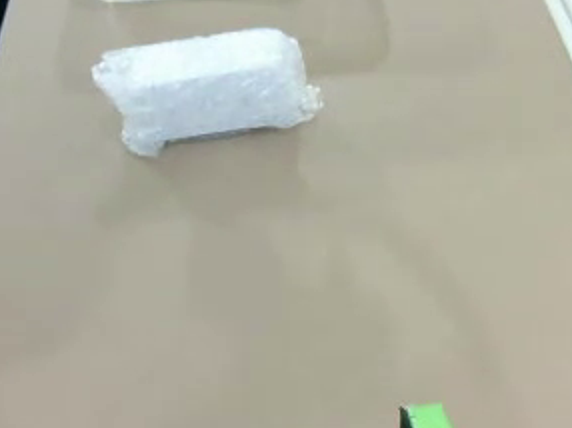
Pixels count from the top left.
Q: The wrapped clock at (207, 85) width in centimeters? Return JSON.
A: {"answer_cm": 8.7}
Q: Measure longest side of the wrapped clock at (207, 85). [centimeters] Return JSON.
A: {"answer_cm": 16.3}
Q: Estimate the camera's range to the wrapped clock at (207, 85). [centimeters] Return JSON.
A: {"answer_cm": 59.0}
